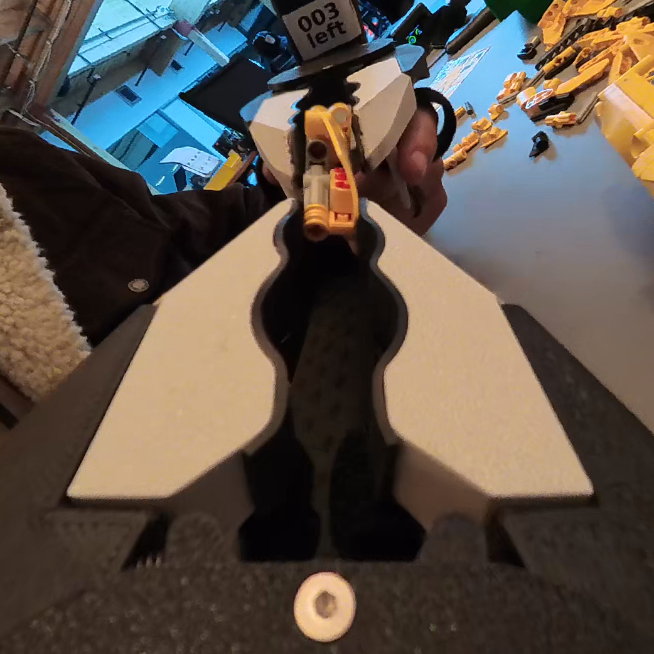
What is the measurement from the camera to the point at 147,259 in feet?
1.32

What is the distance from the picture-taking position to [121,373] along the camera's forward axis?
8.3 centimetres

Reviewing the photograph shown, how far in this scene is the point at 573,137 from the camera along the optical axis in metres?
0.30

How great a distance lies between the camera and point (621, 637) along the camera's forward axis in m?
0.05

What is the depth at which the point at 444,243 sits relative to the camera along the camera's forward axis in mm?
354

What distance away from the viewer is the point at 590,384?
0.08 meters

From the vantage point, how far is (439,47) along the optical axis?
0.71 m

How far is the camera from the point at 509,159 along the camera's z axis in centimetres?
34.7

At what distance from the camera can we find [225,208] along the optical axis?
0.49 meters
